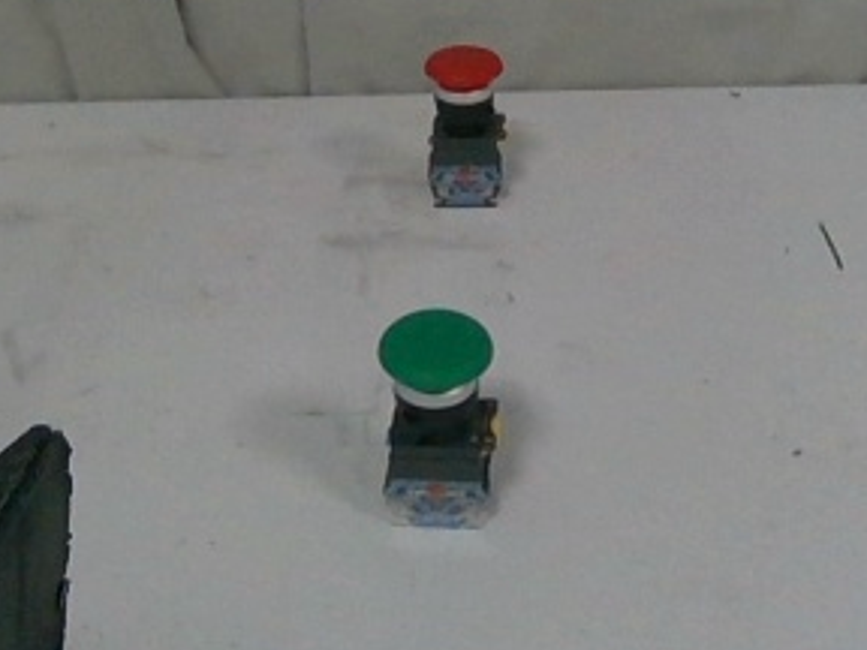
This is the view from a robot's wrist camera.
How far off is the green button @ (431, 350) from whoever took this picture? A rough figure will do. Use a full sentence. The green button @ (431, 350) has a depth from the camera of 16in.
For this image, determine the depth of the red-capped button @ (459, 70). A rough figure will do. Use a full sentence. By my estimate, the red-capped button @ (459, 70) is 23in from the camera.
